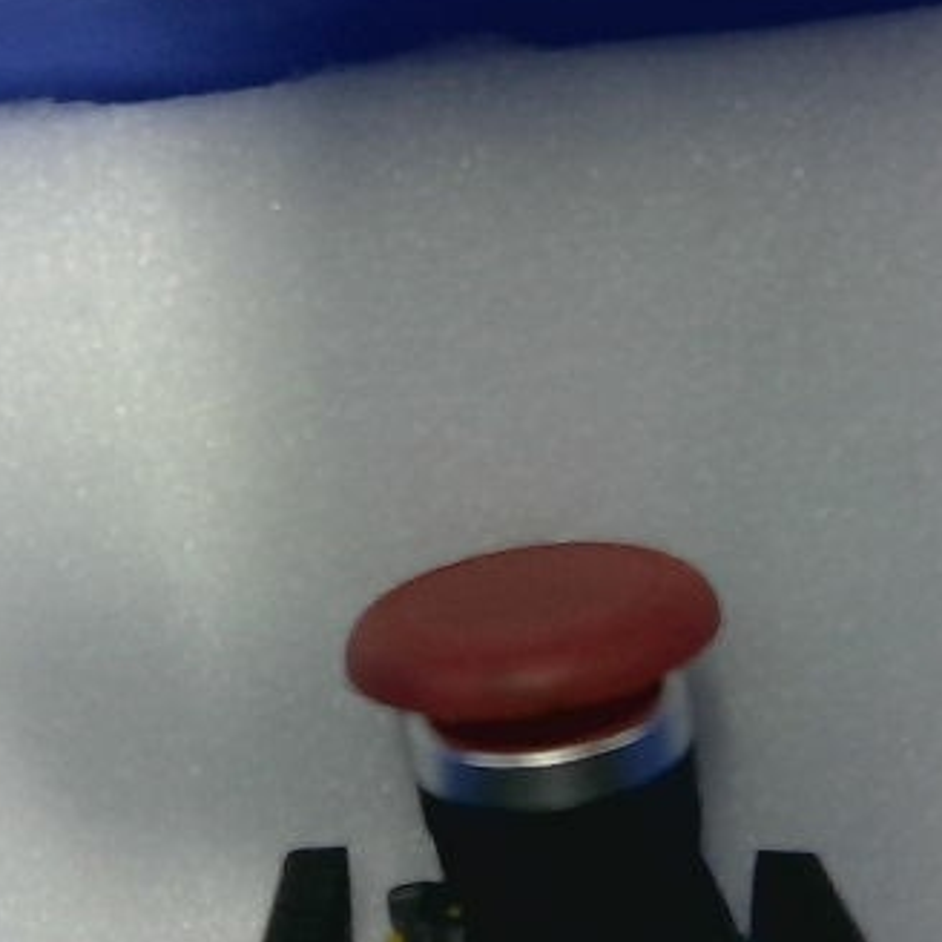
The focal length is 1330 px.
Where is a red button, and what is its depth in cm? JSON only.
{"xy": [538, 633], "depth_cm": 15.2}
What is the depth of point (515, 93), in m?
0.17
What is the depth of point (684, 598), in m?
0.16
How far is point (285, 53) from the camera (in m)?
0.17
